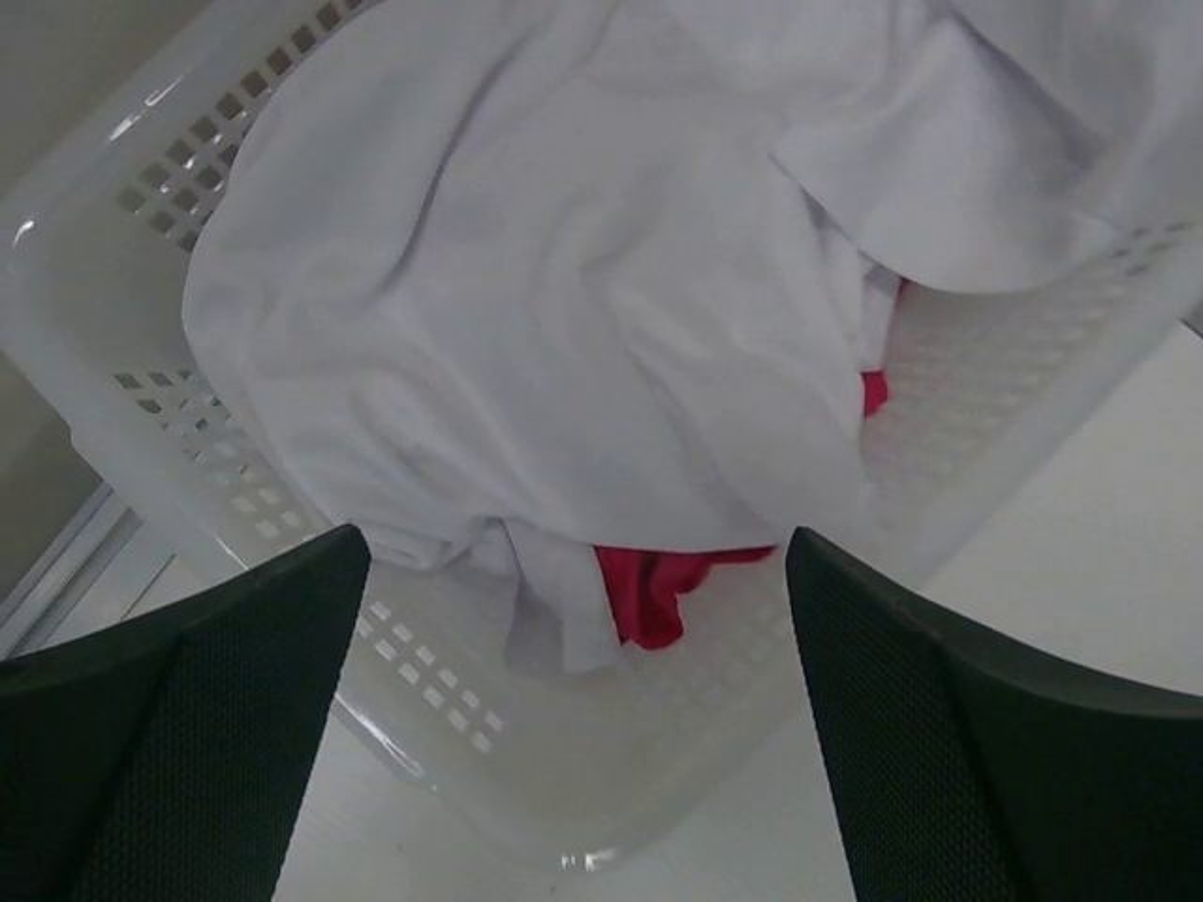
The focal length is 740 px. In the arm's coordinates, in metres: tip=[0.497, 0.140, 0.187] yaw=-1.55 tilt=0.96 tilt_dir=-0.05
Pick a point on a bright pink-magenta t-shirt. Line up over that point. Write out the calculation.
Bright pink-magenta t-shirt: at (656, 585)
Spot straight below the gripper: (559, 528)
Error right in the image ≈ 0.035 m
Error up in the image ≈ -0.020 m
Image right, in the arm's axes = (cos(yaw), sin(yaw)) = (cos(-1.55), sin(-1.55)) = (0.021, -1.000)
Image up, in the arm's axes = (-sin(yaw), cos(yaw)) = (1.000, 0.021)
Move = error right × image right + error up × image up = 0.035 × (0.021, -1.000) + (-0.020) × (1.000, 0.021) = (-0.019, -0.035) m
Target = tip + move = (0.497, 0.140) + (-0.019, -0.035) = (0.478, 0.105) m
Distance to move = √((-0.019)² + (-0.035)²) = 0.040 m
Lined up before moving (within 0.02 m)? 0.040 ≥ 0.02, so no
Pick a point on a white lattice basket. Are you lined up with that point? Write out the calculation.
White lattice basket: at (564, 827)
Spot straight below the gripper: (559, 528)
Error right in the image ≈ 0.001 m
Error up in the image ≈ -0.086 m
Image right, in the arm's axes = (cos(yaw), sin(yaw)) = (cos(-1.55), sin(-1.55)) = (0.021, -1.000)
Image up, in the arm's axes = (-sin(yaw), cos(yaw)) = (1.000, 0.021)
Move = error right × image right + error up × image up = 0.001 × (0.021, -1.000) + (-0.086) × (1.000, 0.021) = (-0.086, -0.003) m
Target = tip + move = (0.497, 0.140) + (-0.086, -0.003) = (0.411, 0.137) m
Distance to move = √((-0.086)² + (-0.003)²) = 0.086 m
Lined up (within 0.02 m)? 0.086 ≥ 0.02, so no
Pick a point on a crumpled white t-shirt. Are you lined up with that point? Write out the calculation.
Crumpled white t-shirt: at (564, 282)
Spot straight below the gripper: (559, 528)
Error right in the image ≈ 0.001 m
Error up in the image ≈ 0.078 m
Image right, in the arm's axes = (cos(yaw), sin(yaw)) = (cos(-1.55), sin(-1.55)) = (0.021, -1.000)
Image up, in the arm's axes = (-sin(yaw), cos(yaw)) = (1.000, 0.021)
Move = error right × image right + error up × image up = 0.001 × (0.021, -1.000) + 0.078 × (1.000, 0.021) = (0.078, 0.001) m
Target = tip + move = (0.497, 0.140) + (0.078, 0.001) = (0.575, 0.141) m
Distance to move = √(0.078² + 0.001²) = 0.078 m
Lined up (within 0.02 m)? 0.078 ≥ 0.02, so no
